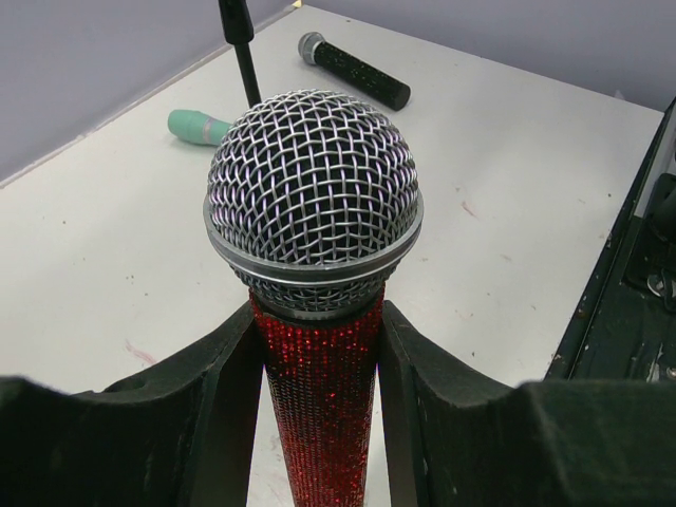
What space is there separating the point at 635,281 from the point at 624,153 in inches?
8.85

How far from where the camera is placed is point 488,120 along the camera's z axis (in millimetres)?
620

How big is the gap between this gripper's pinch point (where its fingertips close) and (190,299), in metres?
0.345

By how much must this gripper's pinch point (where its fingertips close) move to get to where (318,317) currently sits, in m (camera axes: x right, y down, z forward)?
(0.001, -0.004, -0.046)

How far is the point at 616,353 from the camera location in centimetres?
40.2

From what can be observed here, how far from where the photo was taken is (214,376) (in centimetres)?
8.6

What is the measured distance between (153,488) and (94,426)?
0.081 ft

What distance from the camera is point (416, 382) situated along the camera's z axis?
0.079 meters

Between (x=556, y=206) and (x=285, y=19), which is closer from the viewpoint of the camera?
(x=556, y=206)

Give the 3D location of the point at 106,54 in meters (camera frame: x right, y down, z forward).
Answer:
(-0.359, -0.312, 0.626)

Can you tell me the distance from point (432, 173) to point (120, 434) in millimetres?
545

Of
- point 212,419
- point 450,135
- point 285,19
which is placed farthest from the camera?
point 285,19

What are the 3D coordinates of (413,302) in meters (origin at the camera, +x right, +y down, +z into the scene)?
(0.078, 0.047, 0.443)

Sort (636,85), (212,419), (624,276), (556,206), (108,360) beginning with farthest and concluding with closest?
(636,85) > (556,206) > (624,276) > (108,360) > (212,419)

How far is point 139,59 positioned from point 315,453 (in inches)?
28.83

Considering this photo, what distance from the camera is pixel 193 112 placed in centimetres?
58.8

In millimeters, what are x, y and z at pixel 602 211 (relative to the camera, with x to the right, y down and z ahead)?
(325, -58, 509)

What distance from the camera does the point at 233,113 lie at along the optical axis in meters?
0.652

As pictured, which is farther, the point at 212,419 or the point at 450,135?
the point at 450,135

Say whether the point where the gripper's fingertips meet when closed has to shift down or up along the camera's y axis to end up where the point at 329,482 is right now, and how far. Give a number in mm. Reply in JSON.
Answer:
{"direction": "down", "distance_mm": 71}

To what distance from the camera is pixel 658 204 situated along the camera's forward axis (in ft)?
1.643

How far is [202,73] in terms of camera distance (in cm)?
72.6

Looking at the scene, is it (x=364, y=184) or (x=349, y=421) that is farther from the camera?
(x=349, y=421)

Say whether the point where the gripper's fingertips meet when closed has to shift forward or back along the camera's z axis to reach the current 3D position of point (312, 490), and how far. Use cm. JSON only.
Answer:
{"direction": "forward", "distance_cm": 2.2}

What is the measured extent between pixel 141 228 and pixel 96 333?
0.144 meters

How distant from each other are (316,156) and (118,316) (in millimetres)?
438

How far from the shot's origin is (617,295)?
43.9 cm
